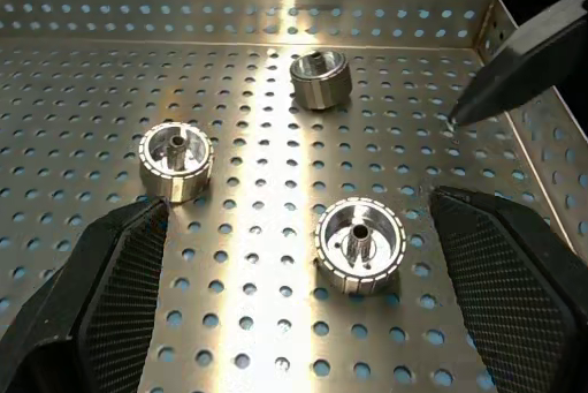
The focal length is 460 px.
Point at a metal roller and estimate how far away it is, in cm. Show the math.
Location: (320, 72)
Endpoints: (293, 84), (350, 74)
Size in pixels = sqrt((350 - 293)**2 + (84 - 74)**2) = 58 px
True size ~ 3.3 cm
Depth = focal length * true size / size in pixels = 460 * 3.3 / 58 = 26.2 cm
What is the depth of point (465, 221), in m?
0.090
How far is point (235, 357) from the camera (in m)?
0.173
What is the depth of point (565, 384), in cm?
6.3
